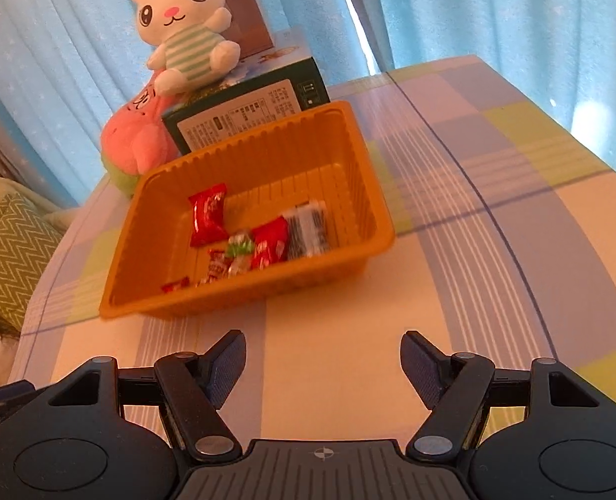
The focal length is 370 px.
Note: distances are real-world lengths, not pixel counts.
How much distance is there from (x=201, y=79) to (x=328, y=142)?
0.181 metres

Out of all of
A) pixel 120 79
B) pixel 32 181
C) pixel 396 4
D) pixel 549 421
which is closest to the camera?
pixel 549 421

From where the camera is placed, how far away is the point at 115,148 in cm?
51.0

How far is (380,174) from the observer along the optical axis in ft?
1.326

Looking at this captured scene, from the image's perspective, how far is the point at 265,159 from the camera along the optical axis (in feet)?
1.379

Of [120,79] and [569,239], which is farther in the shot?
[120,79]

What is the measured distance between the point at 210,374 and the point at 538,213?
316mm

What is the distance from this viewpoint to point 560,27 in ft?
1.581

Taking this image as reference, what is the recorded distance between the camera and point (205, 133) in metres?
0.442

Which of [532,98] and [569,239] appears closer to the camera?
[569,239]

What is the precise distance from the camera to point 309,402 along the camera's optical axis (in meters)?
0.257

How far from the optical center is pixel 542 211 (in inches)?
11.55

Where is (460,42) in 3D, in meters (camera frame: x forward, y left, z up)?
(0.599, -0.291, 0.404)

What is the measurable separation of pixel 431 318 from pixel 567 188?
198mm

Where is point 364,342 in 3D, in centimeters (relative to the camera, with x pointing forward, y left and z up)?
(27.7, -4.3, -7.1)

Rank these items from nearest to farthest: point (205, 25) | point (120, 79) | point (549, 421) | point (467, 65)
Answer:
point (549, 421) < point (205, 25) < point (467, 65) < point (120, 79)

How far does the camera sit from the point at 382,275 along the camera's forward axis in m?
0.313

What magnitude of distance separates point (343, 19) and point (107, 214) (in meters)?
0.533

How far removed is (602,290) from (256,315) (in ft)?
0.969

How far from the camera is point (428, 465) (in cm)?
5.2

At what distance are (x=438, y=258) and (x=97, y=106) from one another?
1.002 meters

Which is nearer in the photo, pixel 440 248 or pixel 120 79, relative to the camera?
pixel 440 248

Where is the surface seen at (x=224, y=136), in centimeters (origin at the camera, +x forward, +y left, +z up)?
(44.7, 10.6, 14.2)
